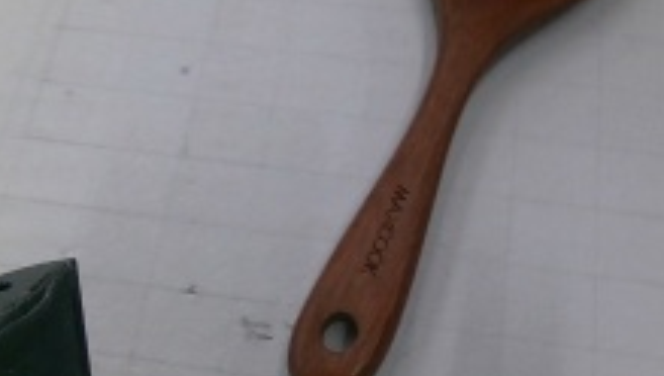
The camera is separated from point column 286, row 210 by 185 mm.
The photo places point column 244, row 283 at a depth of 177 mm.
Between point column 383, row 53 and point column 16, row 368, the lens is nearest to point column 16, row 368.
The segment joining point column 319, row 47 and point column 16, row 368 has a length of 154 mm.
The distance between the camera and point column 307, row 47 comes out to 208 mm.
